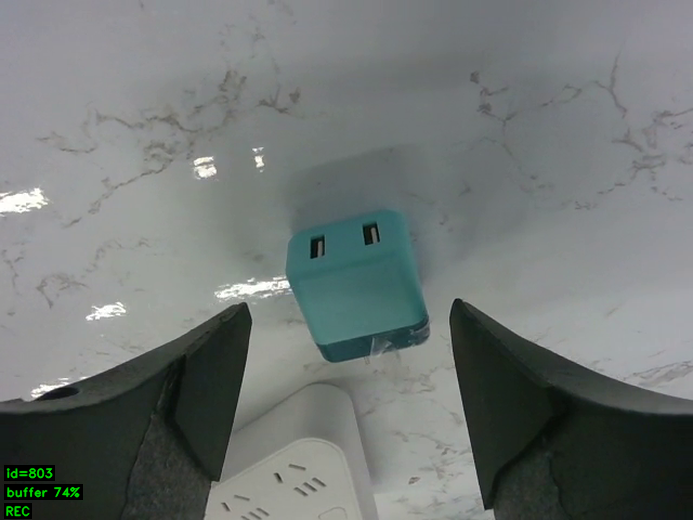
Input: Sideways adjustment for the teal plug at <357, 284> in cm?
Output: Right 0.3 cm.
